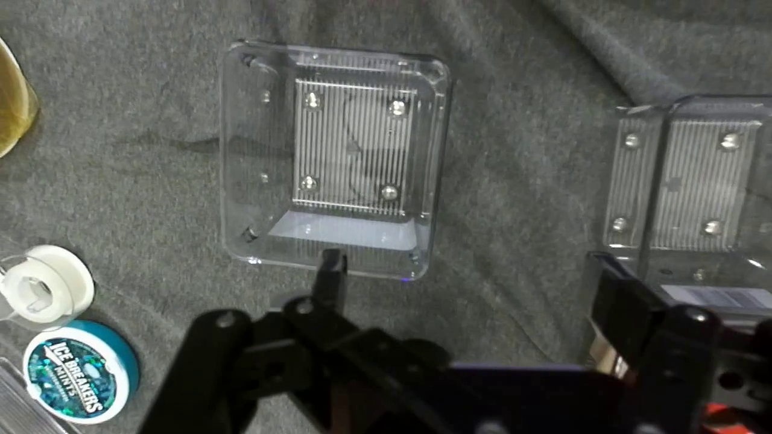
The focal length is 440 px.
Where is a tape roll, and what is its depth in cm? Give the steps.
Position in the image: (48, 286)
Endpoints: (47, 245), (47, 328)
Apparent size = 328 − 245 = 83 px
True size ≈ 5.8 cm
Distance from the camera = focal length × true size / apparent size = 440 × 5.8 / 83 = 30.7 cm
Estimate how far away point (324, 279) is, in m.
0.133
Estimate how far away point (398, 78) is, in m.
0.263
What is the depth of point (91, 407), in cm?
32.5
